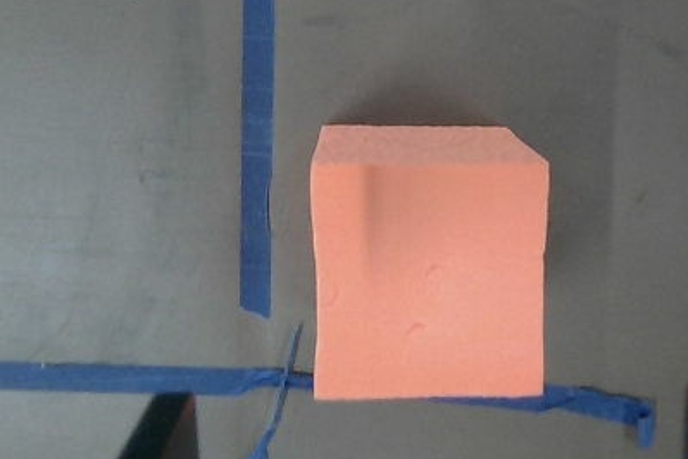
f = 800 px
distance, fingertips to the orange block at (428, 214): 2 inches.
